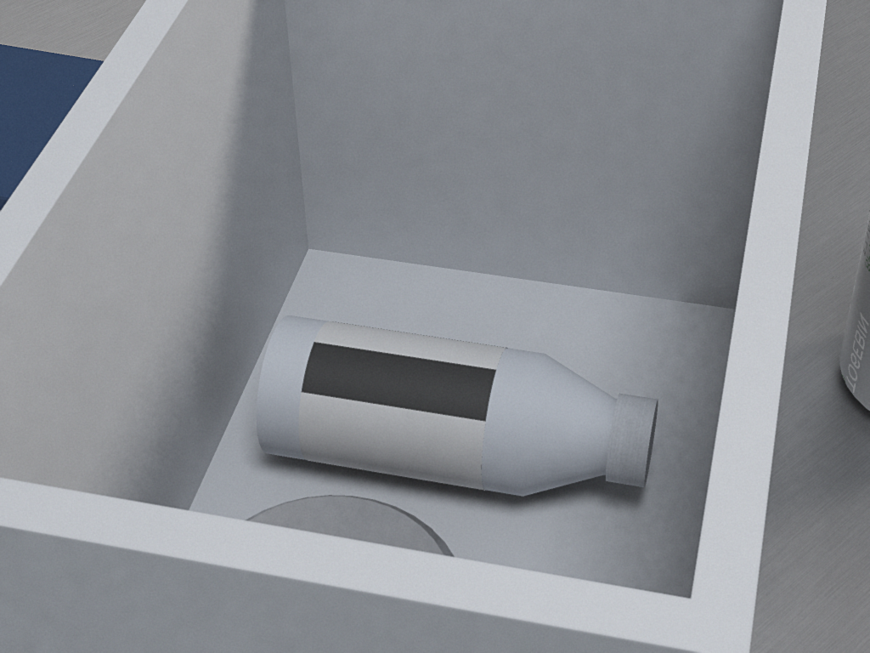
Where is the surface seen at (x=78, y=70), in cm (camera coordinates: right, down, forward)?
(-15.7, -11.3, 71.5)

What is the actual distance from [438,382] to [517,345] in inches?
3.44

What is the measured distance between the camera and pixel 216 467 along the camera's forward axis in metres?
0.575

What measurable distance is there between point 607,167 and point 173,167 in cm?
17.6

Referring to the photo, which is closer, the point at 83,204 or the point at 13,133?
the point at 83,204

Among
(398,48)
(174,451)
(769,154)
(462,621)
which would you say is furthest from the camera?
(398,48)

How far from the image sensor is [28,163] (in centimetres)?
66.6

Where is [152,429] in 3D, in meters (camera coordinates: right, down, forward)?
(-0.090, 0.033, 0.513)

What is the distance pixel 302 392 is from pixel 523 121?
0.134 m

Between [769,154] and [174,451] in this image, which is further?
[174,451]

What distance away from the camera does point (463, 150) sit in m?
0.609

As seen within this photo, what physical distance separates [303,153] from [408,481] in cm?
14.2

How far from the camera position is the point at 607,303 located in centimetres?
63.4

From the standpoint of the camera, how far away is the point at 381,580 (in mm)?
326

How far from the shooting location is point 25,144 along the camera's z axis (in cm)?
67.6

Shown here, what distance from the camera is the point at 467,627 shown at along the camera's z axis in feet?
1.062

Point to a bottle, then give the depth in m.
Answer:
[444, 411], 0.534 m

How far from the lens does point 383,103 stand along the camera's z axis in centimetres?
60.3
